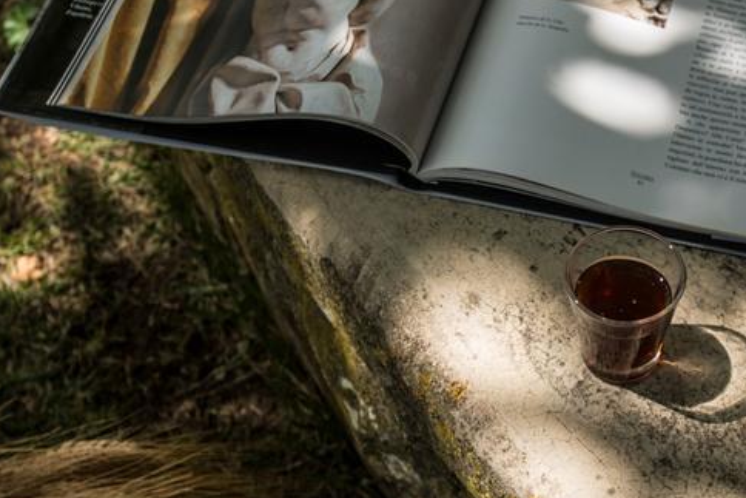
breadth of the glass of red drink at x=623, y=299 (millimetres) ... 57
